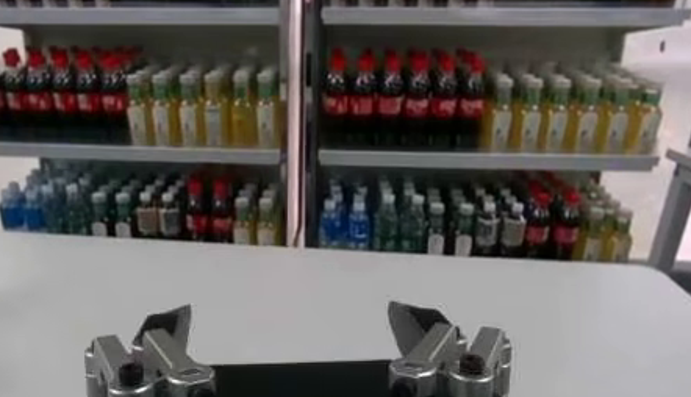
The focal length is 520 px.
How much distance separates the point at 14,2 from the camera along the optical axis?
4.465 feet

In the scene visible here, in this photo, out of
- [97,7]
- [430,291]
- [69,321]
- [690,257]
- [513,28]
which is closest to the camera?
[69,321]

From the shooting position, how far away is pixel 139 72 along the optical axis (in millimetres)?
1412

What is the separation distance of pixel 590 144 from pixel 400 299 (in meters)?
1.08

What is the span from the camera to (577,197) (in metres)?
1.45

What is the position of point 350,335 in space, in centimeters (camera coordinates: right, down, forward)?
(0.4, 12.3, 45.9)

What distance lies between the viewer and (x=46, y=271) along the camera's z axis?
54.3 cm

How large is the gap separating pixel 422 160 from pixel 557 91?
14.55 inches

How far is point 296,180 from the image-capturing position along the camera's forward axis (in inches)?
52.01

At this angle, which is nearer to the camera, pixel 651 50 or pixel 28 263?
pixel 28 263

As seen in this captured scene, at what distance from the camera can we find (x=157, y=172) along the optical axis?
5.456ft

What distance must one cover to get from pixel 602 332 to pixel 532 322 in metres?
0.06

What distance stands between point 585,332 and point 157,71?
137.8 centimetres

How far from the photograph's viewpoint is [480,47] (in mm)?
1637

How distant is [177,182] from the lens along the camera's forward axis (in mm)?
1581

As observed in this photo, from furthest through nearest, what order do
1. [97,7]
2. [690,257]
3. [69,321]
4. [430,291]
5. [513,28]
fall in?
[690,257] > [513,28] > [97,7] > [430,291] > [69,321]

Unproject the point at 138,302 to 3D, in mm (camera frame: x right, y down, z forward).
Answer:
(-205, 103, 492)

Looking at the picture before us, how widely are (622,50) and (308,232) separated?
1.10 meters

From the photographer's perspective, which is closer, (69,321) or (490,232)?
(69,321)

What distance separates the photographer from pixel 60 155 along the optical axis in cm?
139.7

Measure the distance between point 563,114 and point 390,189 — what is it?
0.48m

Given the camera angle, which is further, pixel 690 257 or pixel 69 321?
pixel 690 257

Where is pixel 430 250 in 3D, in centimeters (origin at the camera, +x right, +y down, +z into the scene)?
(23.5, 14.9, 147.0)
